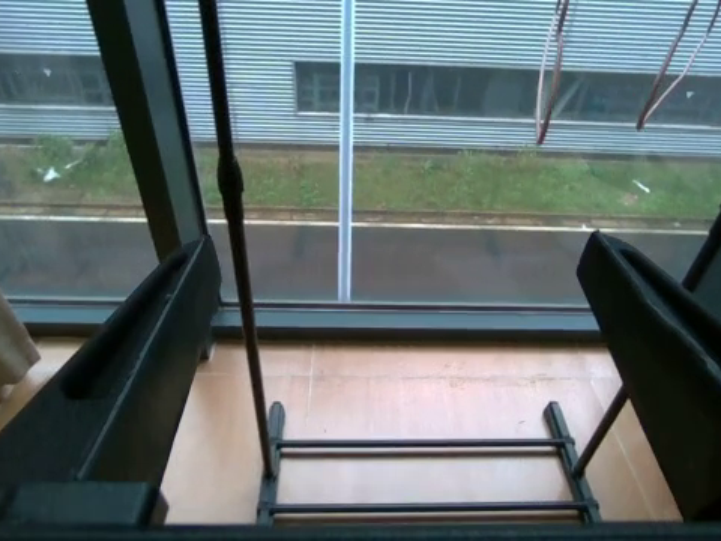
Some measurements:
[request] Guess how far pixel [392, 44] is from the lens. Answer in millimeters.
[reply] about 1039 millimeters
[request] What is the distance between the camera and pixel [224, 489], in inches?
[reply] about 43.6 inches
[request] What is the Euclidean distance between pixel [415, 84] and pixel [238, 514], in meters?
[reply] about 1.021 meters
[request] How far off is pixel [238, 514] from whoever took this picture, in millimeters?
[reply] about 1065 millimeters
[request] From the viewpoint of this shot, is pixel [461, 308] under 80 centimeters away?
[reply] no
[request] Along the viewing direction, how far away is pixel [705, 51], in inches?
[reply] about 41.5 inches
